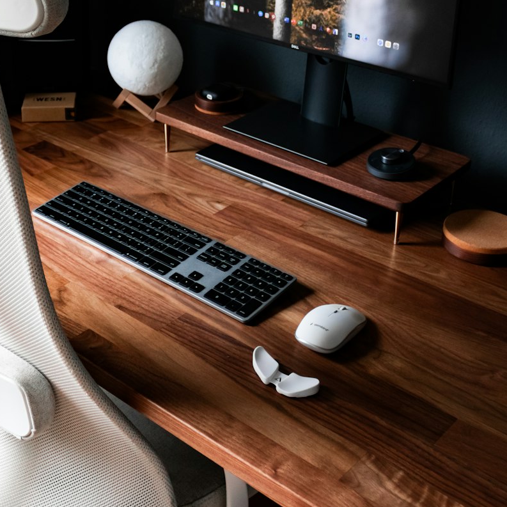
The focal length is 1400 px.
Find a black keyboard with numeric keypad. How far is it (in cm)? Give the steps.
Location: (168, 251)
Endpoints: (52, 199), (277, 296)
Span in pixels = √((277 - 52)² + (296 - 199)²) = 245 px
True span ≈ 36.5 cm
Distance = focal length × true span / span in pixels = 1400 × 36.5 / 245 = 208.6 cm
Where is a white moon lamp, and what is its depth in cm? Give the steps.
Location: (144, 65)
Endpoints: (146, 22), (148, 118)
Span in pixels = √((148 - 146)² + (118 - 22)²) = 96 px
True span ≈ 17.1 cm
Distance = focal length × true span / span in pixels = 1400 × 17.1 / 96 = 249.4 cm
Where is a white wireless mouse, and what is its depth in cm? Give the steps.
Location: (330, 327)
Endpoints: (295, 337), (364, 316)
Span in pixels = √((364 - 295)² + (337 - 316)²) = 72 px
True span ≈ 9.7 cm
Distance = focal length × true span / span in pixels = 1400 × 9.7 / 72 = 188.6 cm
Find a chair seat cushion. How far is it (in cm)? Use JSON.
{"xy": [183, 472], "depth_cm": 196.5}
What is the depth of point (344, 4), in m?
2.182
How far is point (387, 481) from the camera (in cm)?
169.3
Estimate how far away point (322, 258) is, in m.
2.089
